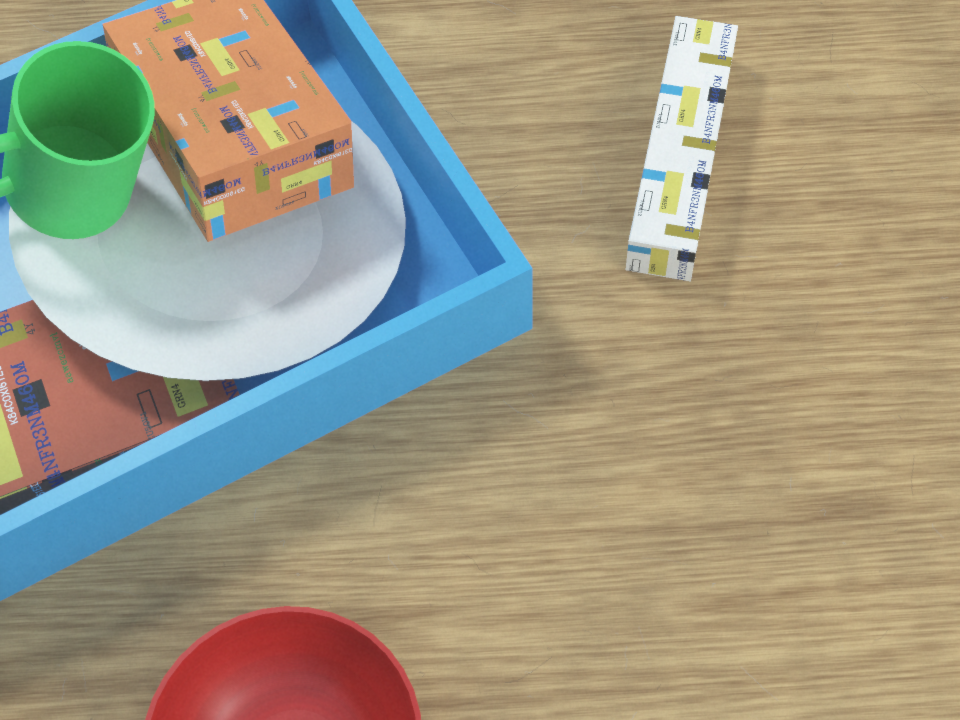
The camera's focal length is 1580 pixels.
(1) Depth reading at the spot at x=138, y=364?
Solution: 36 inches
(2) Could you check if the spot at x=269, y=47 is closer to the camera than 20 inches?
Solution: no
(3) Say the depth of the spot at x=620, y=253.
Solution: 40 inches
